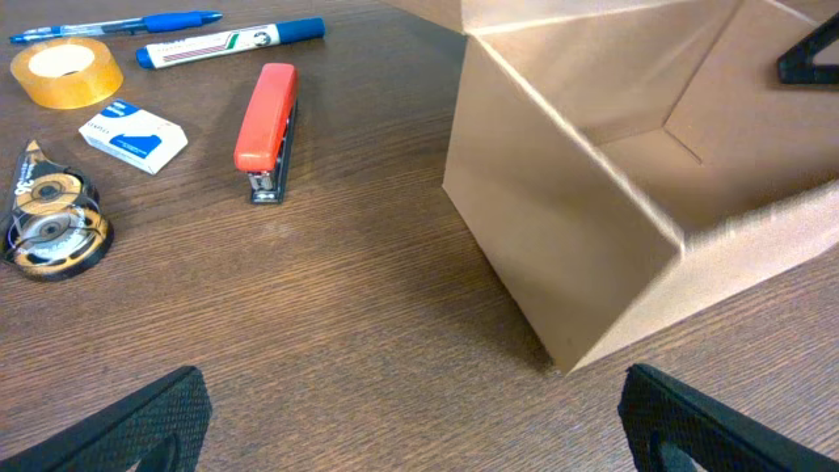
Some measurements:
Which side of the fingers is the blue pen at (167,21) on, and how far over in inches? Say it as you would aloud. eight inches to the left
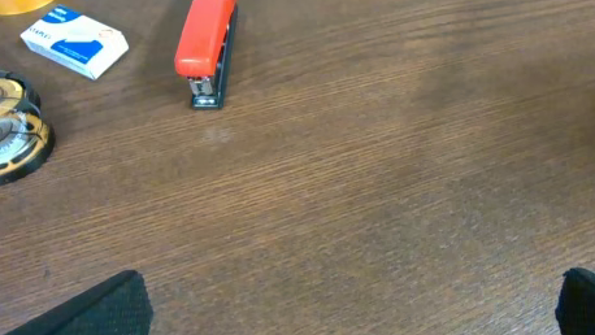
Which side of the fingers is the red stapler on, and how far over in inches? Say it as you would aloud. three inches to the left
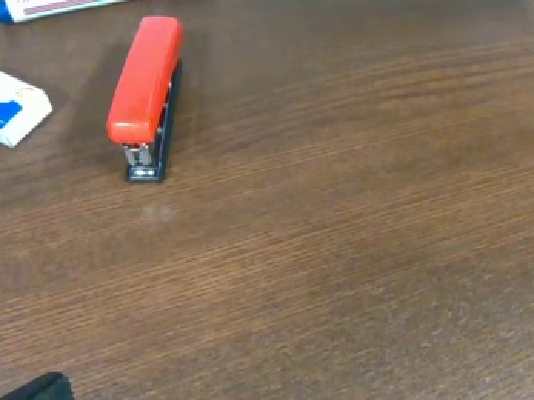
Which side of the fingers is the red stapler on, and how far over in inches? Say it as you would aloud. three inches to the left
